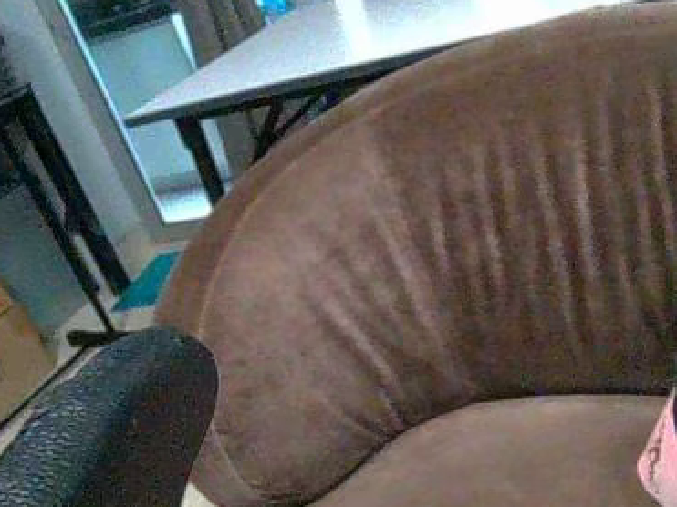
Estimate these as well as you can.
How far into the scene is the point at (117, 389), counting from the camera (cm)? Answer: 7.9 centimeters.
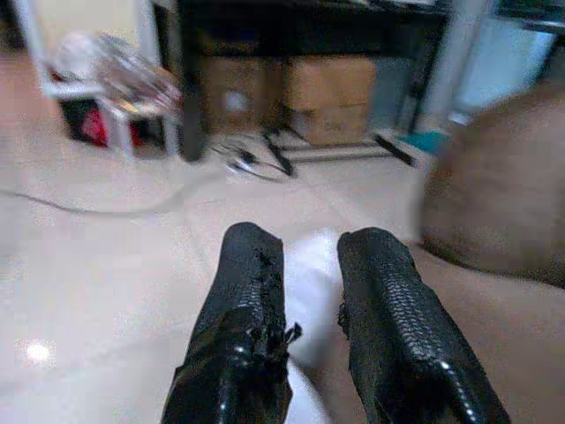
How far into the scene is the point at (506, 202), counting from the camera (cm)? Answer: 54.0 centimeters.
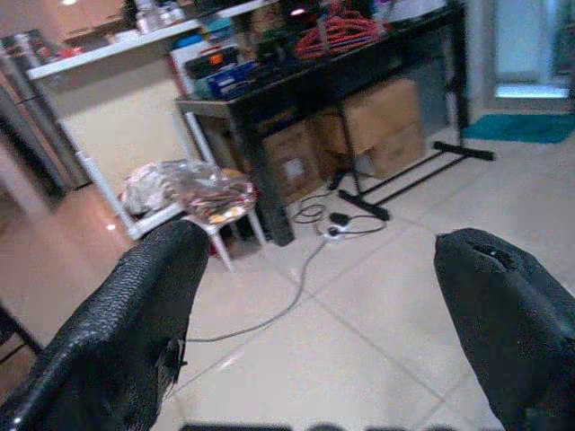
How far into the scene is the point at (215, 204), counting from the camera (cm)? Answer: 149.1 centimeters.
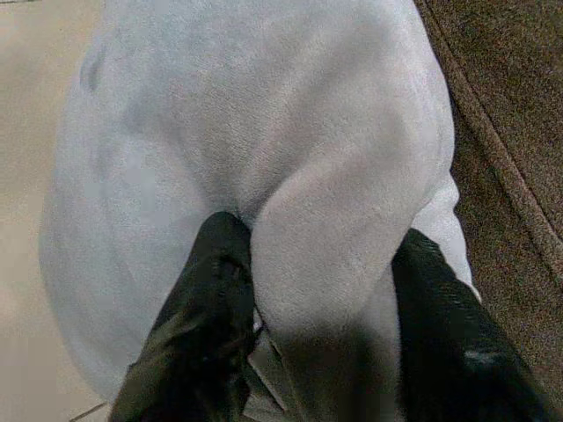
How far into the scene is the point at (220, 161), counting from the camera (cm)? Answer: 8.8 centimeters.
